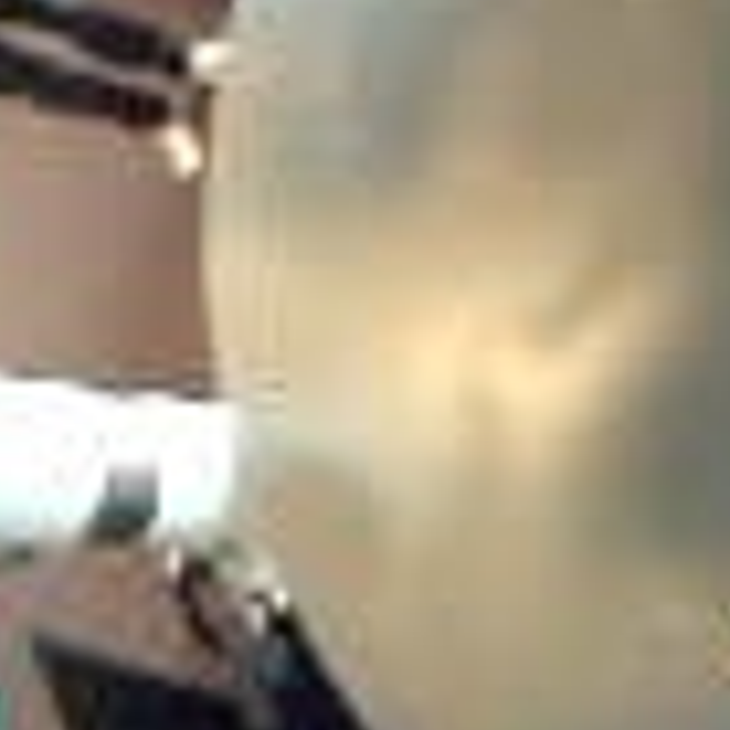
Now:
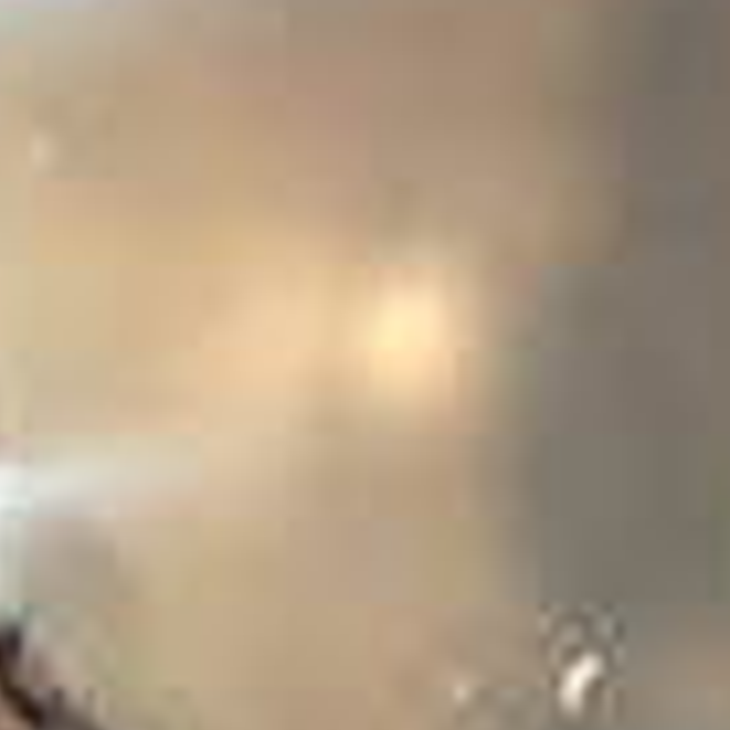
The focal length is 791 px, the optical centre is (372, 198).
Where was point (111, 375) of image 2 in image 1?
[386, 344]
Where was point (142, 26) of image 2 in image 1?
[459, 59]
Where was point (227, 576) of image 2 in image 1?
[468, 524]
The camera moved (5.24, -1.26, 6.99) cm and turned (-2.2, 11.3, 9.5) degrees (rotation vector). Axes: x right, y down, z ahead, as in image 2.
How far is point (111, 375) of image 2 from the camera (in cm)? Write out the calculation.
In image 1: (386, 344)
Lens distortion: too large to triangulate
Depth by eye ≈ 32.9 cm
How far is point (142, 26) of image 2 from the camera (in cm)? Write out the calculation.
In image 1: (459, 59)
Lens distortion: too large to triangulate
Depth by eye ≈ 33.8 cm
